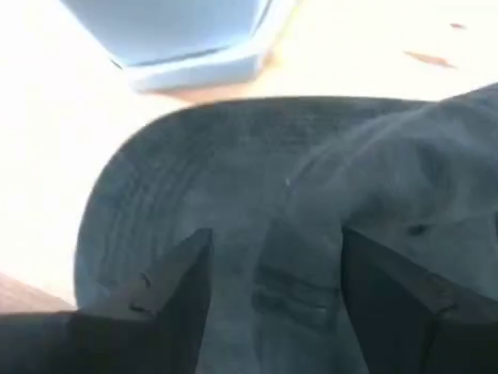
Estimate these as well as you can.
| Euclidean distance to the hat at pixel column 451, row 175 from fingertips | 3 inches. |
